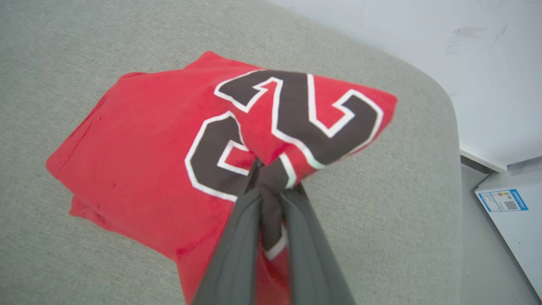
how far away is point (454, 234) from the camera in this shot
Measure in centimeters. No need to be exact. 25 centimeters
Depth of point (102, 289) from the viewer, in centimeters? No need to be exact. 17 centimeters
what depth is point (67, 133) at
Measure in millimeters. 193 millimeters
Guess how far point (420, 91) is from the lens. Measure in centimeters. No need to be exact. 33 centimeters
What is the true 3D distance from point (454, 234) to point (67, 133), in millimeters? 451 millimeters
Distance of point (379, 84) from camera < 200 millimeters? no
